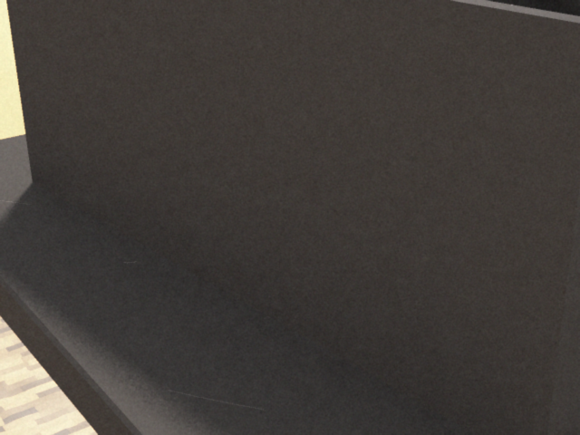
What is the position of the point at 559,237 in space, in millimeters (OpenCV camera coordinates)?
(91, 7, 308)

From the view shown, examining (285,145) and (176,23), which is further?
(176,23)

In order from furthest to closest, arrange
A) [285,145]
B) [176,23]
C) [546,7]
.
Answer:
[546,7]
[176,23]
[285,145]

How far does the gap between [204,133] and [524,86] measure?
0.188 meters

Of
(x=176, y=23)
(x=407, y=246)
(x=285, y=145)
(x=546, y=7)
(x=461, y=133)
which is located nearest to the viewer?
(x=461, y=133)

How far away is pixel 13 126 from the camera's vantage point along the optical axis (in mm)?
1938

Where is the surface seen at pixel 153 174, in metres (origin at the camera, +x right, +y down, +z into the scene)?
(-0.074, -0.023, 0.493)

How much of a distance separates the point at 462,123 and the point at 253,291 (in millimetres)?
169

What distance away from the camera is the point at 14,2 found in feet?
1.824

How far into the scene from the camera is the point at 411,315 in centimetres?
37.4

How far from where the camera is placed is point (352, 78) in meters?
0.358

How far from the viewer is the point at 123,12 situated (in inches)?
18.41

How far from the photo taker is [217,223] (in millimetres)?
461

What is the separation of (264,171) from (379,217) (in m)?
0.072

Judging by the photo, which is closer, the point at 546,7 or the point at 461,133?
the point at 461,133

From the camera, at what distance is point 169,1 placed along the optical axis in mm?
435

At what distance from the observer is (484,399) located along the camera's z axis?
1.171ft

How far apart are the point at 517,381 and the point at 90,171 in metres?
0.305

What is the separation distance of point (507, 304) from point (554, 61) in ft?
0.305

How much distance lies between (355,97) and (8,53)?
1.662m

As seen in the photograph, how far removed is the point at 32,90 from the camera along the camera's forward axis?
573 mm

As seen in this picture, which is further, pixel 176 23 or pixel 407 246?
pixel 176 23

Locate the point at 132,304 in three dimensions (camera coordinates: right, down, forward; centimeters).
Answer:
(-8.0, 4.4, 46.4)
